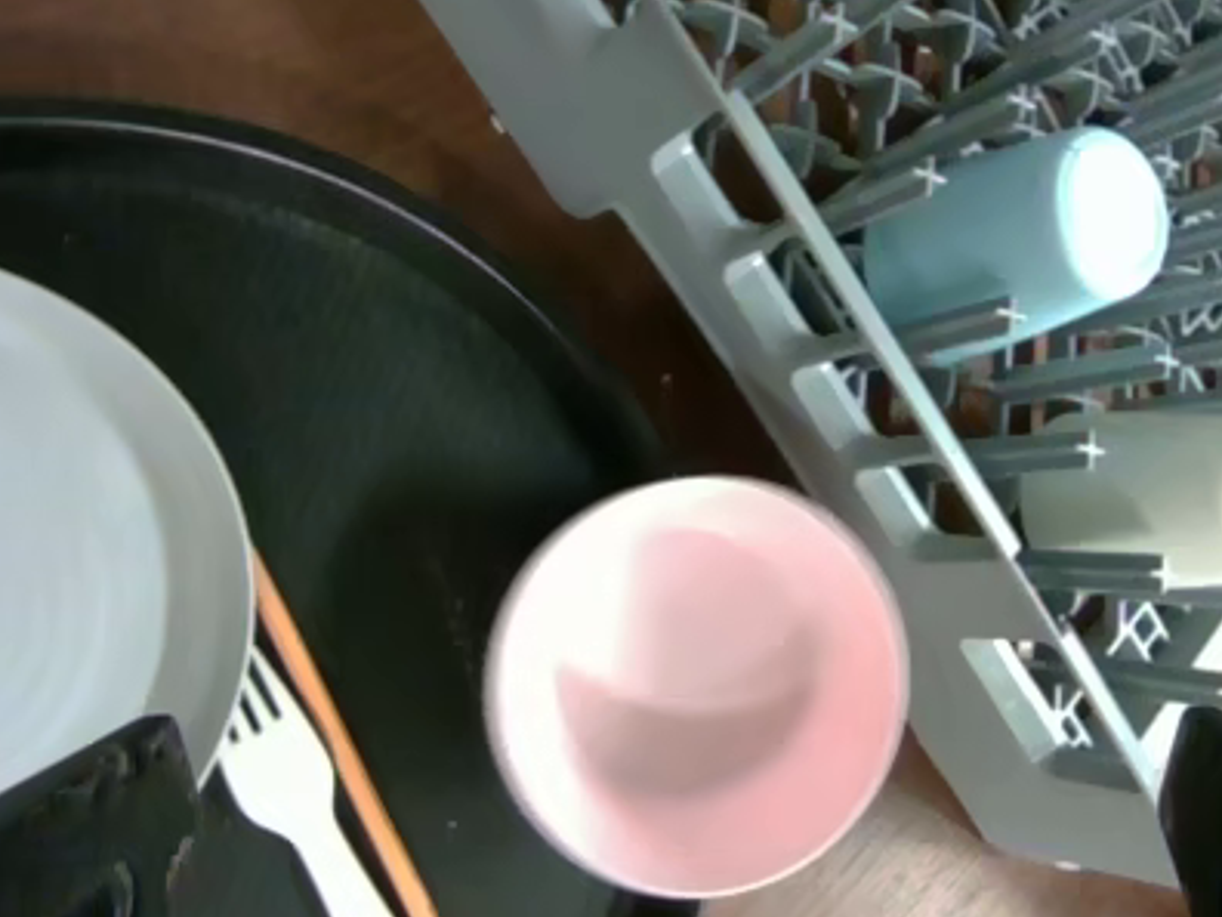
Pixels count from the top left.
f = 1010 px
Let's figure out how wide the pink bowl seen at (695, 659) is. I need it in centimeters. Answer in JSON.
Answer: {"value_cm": 12.1}
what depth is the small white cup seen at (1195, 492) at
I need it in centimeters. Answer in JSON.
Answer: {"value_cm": 34.5}
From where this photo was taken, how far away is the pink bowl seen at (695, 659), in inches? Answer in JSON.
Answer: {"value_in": 12.1}
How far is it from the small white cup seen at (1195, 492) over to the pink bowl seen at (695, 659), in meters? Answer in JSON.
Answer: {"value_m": 0.184}
